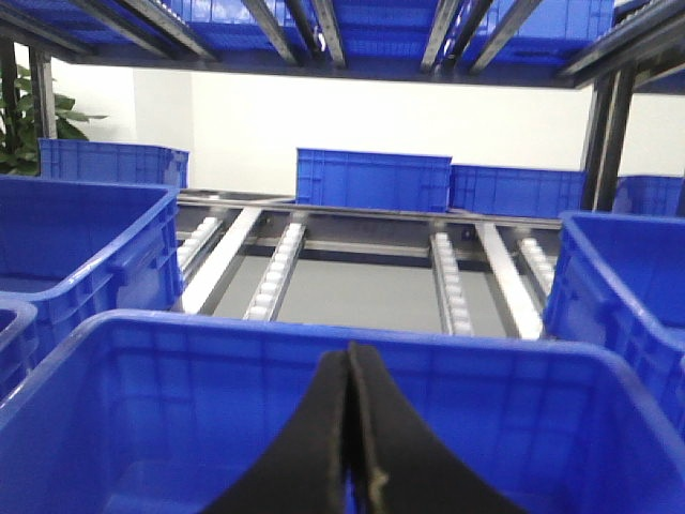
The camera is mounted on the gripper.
In camera coordinates, the point at (226,67) has a depth of 172 centimetres.
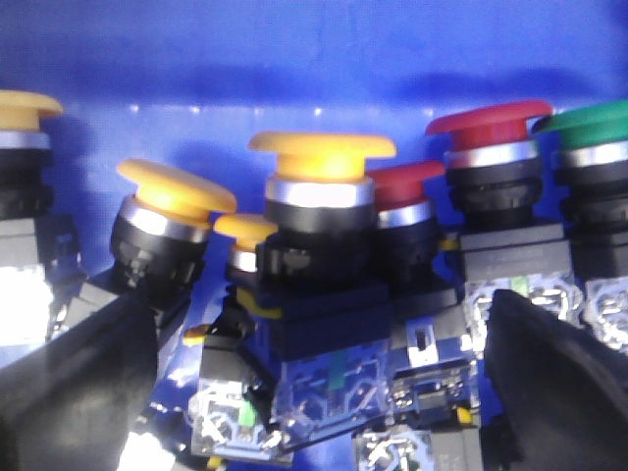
In camera coordinates, the point at (234,138) has a depth of 18 centimetres.
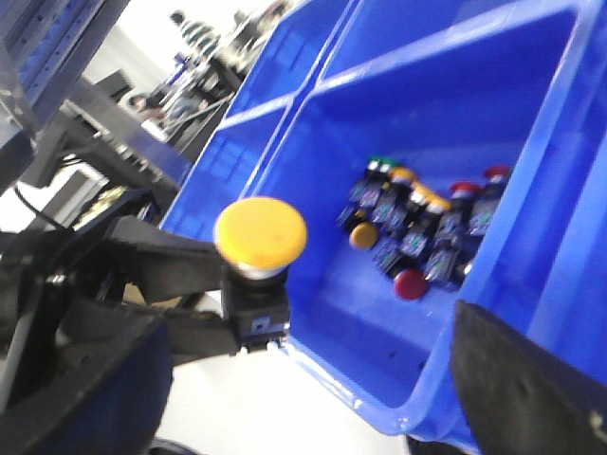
In camera coordinates, the point at (469,160) has a depth of 57 centimetres.
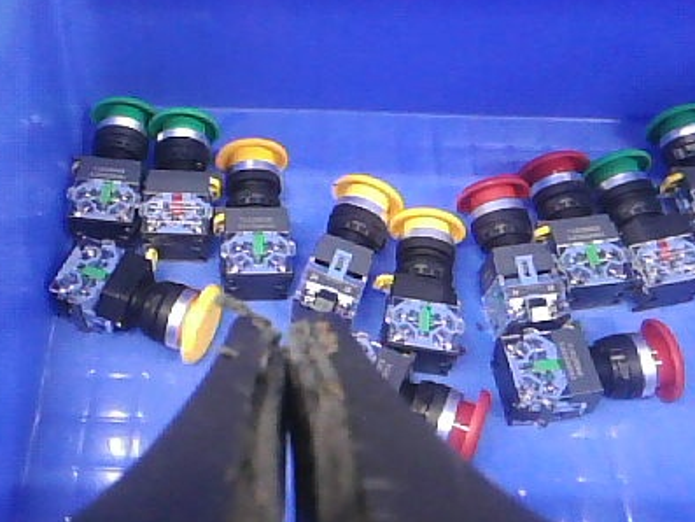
In camera coordinates, the point at (613,60) has a depth of 47 centimetres.
